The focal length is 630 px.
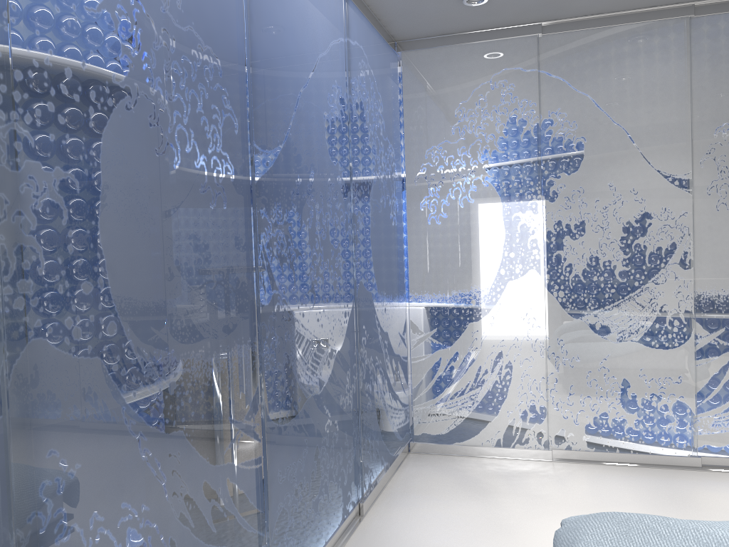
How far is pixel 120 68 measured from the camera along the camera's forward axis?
1.59 metres

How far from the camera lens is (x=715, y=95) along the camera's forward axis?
12.1 ft

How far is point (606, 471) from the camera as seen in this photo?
3.79 m

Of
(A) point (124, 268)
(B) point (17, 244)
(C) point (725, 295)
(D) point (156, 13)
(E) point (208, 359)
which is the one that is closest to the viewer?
(B) point (17, 244)

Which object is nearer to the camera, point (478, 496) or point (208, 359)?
point (208, 359)

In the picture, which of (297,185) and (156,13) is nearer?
(156,13)

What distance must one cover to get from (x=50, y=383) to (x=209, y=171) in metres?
0.87

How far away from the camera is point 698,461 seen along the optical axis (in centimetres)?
378

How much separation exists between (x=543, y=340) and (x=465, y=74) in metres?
1.77

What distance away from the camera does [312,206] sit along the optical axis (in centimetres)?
276

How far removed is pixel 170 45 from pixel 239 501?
1.46 meters

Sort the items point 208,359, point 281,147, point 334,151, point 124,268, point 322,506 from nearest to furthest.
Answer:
point 124,268 → point 208,359 → point 281,147 → point 322,506 → point 334,151

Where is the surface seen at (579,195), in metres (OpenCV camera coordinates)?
(1.33, -0.48, 3.91)

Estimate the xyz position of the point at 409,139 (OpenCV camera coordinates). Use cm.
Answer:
(30, -89, 418)

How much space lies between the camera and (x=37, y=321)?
1316mm

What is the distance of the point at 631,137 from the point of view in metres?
3.81

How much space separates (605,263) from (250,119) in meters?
2.55

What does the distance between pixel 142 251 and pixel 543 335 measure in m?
2.92

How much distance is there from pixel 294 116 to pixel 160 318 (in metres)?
1.18

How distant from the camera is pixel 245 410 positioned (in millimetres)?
2174

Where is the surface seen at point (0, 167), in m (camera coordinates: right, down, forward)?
(-0.71, -0.21, 1.24)

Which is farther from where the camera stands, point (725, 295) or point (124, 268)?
point (725, 295)

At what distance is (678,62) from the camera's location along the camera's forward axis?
12.2 ft
